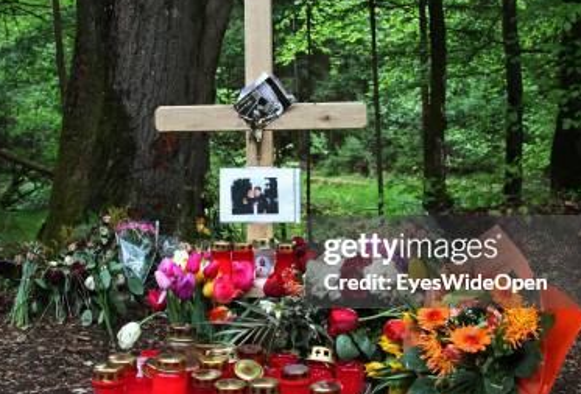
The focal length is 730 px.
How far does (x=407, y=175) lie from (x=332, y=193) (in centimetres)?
162

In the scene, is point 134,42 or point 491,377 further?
point 134,42

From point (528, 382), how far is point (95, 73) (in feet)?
10.2

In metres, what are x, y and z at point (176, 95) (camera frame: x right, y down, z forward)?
(-0.72, -0.64, 4.55)

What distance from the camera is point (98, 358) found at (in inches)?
135

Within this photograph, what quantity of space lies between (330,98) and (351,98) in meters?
0.61

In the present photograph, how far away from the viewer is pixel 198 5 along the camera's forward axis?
4659 millimetres

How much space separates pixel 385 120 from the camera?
652 inches

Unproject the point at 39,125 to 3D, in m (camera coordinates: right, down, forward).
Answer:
(-3.82, -1.08, 10.77)

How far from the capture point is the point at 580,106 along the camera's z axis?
7.82 m

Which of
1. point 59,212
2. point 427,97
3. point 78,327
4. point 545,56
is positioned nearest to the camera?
point 78,327

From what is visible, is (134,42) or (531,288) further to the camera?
(134,42)

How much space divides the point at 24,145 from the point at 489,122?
719 centimetres

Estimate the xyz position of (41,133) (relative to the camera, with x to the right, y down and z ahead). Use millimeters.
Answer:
(-3824, -974, 10868)

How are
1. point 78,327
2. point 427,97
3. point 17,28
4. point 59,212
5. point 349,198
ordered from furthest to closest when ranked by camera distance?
point 349,198 → point 17,28 → point 427,97 → point 59,212 → point 78,327

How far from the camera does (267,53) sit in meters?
4.00

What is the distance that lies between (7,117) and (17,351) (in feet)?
24.9

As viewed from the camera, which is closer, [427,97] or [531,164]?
[427,97]

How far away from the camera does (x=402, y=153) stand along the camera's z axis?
15.9 m

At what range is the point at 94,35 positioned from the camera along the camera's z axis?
177 inches

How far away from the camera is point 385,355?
3.11m

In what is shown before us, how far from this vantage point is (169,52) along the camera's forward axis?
177 inches

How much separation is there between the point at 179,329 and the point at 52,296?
1.33 metres
